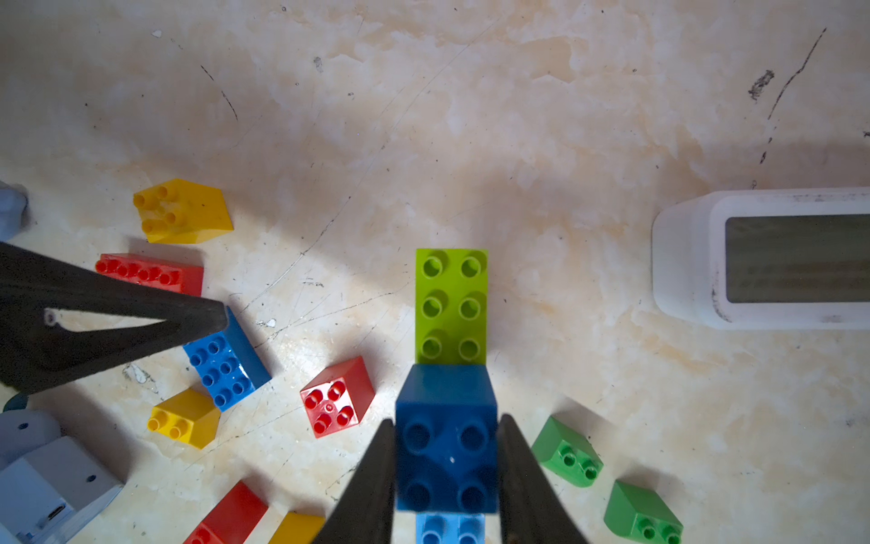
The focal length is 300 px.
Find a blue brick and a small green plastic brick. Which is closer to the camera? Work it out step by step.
Blue brick: at (224, 359), depth ≈ 22.0 cm
Small green plastic brick: at (451, 270), depth ≈ 13.1 cm
Depths: 13.1 < 22.0
Closer to the camera: small green plastic brick
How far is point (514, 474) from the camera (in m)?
0.074
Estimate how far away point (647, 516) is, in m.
0.200
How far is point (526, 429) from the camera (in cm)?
23.1
